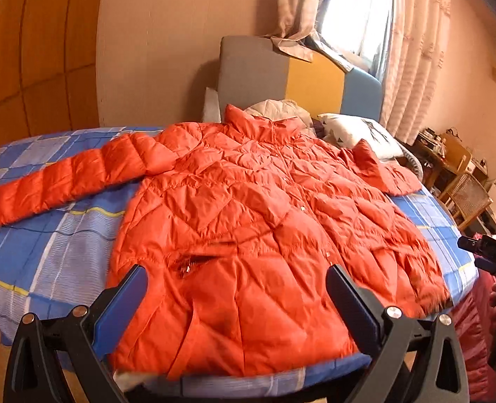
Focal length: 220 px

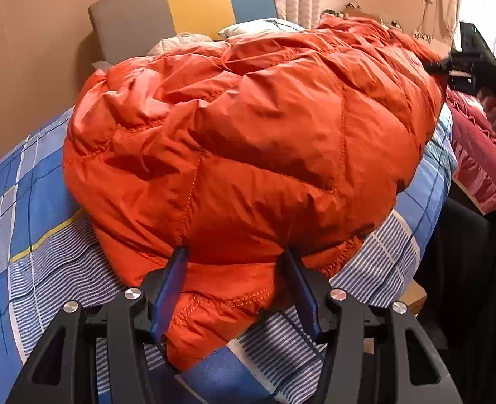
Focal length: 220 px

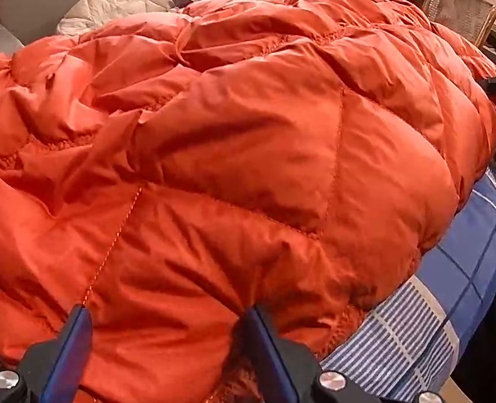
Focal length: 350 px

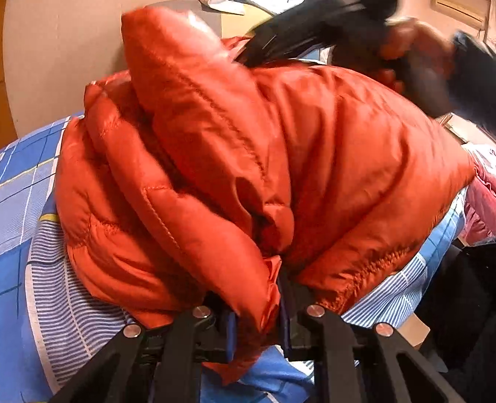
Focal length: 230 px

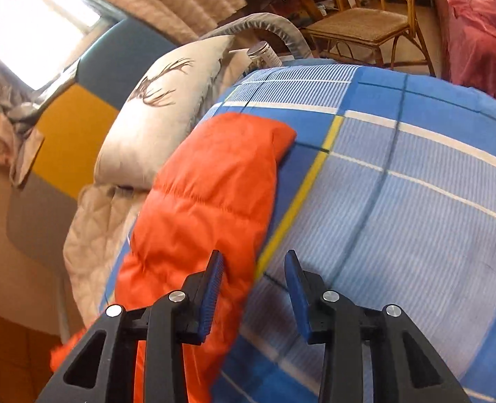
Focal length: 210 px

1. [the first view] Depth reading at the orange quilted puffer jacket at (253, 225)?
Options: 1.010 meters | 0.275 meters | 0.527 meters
0.275 meters
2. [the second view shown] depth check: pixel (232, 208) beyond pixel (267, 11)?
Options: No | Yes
No
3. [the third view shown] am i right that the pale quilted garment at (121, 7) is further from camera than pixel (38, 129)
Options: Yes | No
Yes
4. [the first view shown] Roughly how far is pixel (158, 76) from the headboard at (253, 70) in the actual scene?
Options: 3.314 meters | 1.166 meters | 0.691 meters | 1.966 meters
0.691 meters
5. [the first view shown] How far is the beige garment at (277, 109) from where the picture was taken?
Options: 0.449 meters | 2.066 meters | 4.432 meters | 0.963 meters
0.963 meters
